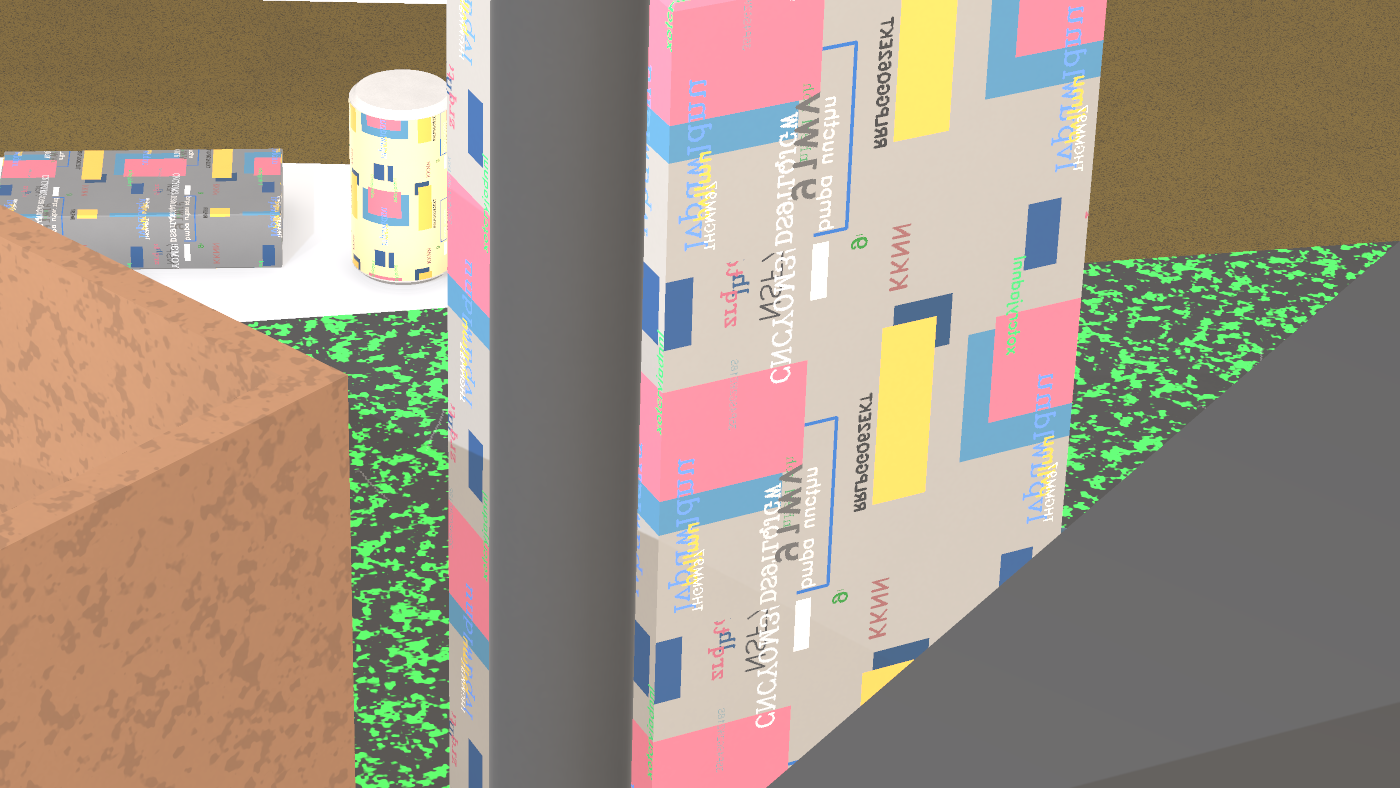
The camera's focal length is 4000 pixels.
* **point [394, 495] / point [439, 255] distance (centimeters):** 172.6
* **point [261, 636] z-depth (centimeters):** 49.3
* **point [394, 495] depth value (centimeters):** 78.8
* **point [333, 558] camera distance (centimeters):** 49.9
* **depth order point [1381, 665] vs point [470, 755] - farther:** point [470, 755]
